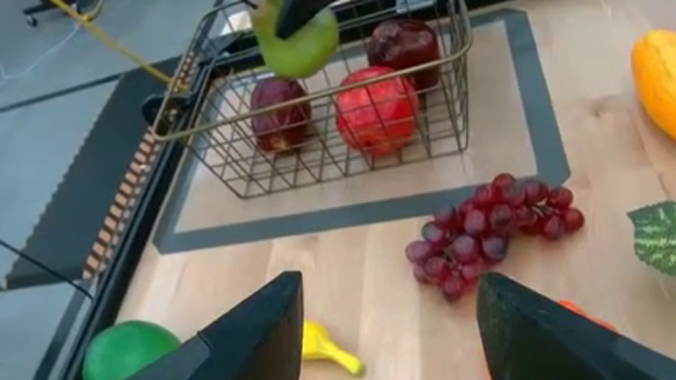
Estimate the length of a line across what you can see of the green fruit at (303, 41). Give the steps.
Real size ≈ 7.5 cm
Edges: (254, 30), (335, 49)
Apparent size = √((335 - 254)² + (49 - 30)²) = 83 px
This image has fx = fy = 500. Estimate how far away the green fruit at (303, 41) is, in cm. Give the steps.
Distance from the camera = focal length · real size / apparent size = 500 · 7.5 / 83 = 45.2 cm
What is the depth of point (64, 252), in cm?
204.0
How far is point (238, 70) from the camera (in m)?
0.698
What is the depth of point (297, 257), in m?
0.454
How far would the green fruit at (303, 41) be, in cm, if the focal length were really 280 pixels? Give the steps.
Distance from the camera = focal length · real size / apparent size = 280 · 7.5 / 83 = 25.3 cm
